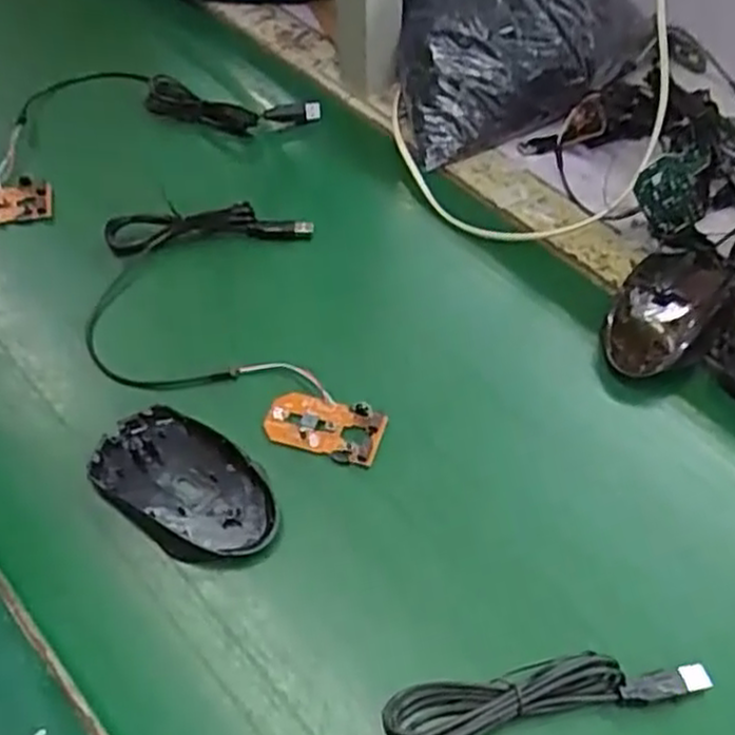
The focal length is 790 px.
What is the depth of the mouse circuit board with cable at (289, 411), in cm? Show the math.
Edges: (106, 223), (373, 462)
Actual size ≈ 22.6 cm
Size in the image = √((373 − 106)² + (462 − 223)²) = 358 px
Depth = focal length × actual size / size in the image = 790 × 22.6 / 358 = 49.9 cm
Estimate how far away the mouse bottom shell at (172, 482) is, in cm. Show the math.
Edges: (117, 424), (263, 551)
Actual size ≈ 10.6 cm
Size in the image = √((263 − 117)² + (551 − 424)²) = 194 px
Depth = focal length × actual size / size in the image = 790 × 10.6 / 194 = 43.2 cm
